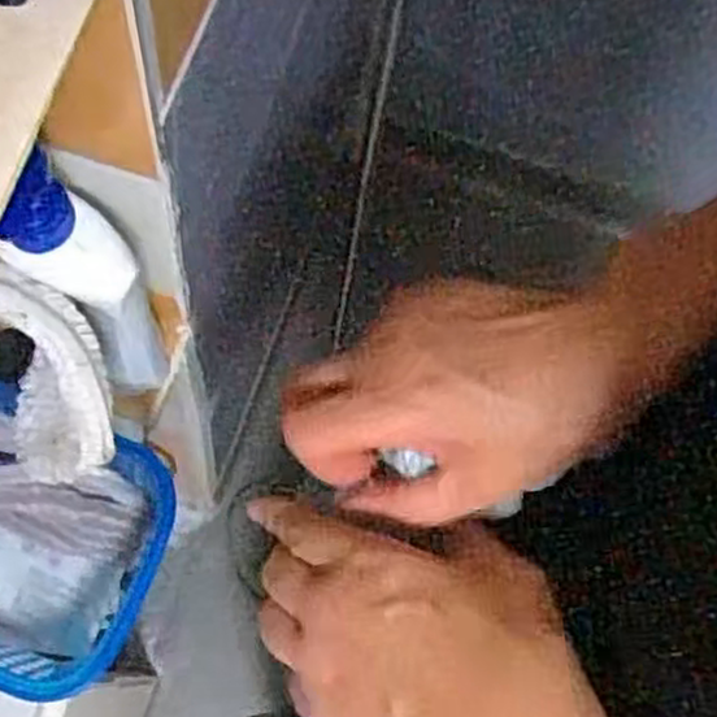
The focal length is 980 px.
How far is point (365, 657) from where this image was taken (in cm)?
35.6

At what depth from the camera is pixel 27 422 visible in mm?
519

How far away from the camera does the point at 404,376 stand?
1.206 ft

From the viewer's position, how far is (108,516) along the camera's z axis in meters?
0.57

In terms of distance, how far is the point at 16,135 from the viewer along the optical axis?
10.27 inches

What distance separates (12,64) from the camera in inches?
10.62

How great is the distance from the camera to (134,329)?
540 millimetres

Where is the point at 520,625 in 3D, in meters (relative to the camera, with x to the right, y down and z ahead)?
(0.055, 0.093, 0.345)

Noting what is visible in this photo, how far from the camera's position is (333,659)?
368 mm

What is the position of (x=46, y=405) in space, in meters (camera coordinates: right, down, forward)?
(-0.168, 0.025, 0.510)

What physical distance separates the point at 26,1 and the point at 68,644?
403 mm

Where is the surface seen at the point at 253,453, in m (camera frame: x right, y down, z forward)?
(-0.138, 0.126, 1.271)

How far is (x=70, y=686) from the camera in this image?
0.50 m

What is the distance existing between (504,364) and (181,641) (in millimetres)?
1021
